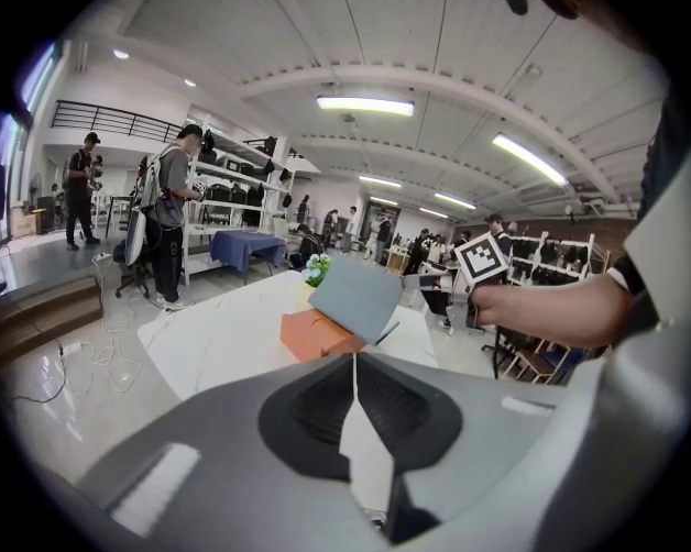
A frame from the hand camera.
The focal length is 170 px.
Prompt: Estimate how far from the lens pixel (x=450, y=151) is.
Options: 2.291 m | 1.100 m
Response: 2.291 m

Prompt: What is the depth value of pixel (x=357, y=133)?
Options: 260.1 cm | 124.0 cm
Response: 260.1 cm

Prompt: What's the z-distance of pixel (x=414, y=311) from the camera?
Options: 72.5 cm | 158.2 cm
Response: 72.5 cm

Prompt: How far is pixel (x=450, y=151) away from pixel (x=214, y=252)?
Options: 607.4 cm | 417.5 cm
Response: 417.5 cm

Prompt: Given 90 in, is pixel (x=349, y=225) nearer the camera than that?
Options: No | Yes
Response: No

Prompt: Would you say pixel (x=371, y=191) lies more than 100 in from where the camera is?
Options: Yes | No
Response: Yes

